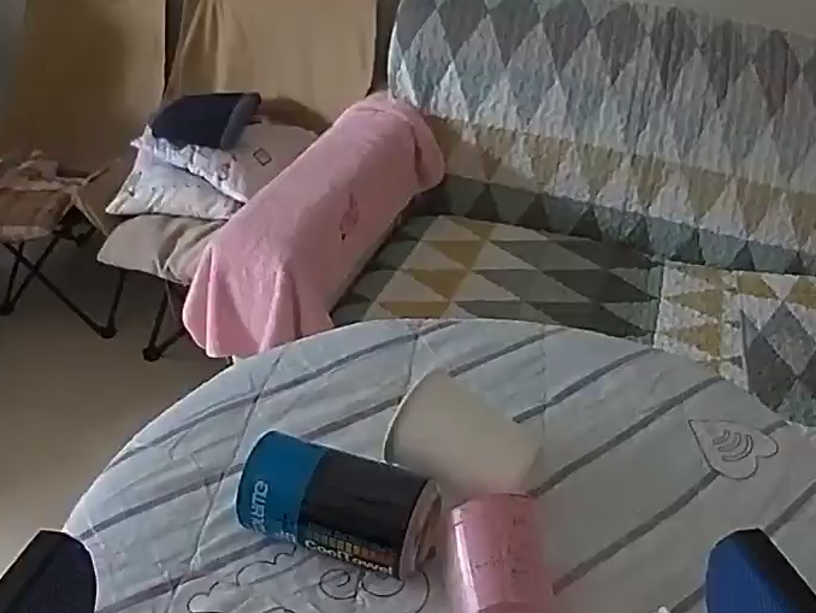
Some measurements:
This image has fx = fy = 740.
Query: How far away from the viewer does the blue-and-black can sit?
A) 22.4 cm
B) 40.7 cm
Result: B
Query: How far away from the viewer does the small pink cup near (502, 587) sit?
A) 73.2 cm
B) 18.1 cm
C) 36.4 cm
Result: C
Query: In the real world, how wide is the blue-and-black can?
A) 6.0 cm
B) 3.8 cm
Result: A
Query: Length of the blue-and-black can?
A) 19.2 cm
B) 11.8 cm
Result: B
